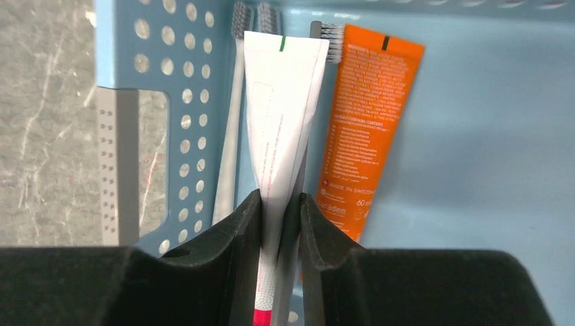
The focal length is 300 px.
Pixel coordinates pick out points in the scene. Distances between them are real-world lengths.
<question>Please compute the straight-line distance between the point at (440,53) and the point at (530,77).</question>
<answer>Around 4.5 cm, point to point.</answer>
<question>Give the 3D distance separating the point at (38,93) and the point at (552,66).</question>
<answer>Roughly 36.9 cm.</answer>
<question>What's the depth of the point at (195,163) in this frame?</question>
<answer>Depth: 18.7 cm.</answer>
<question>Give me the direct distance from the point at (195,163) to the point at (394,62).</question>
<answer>About 13.1 cm.</answer>
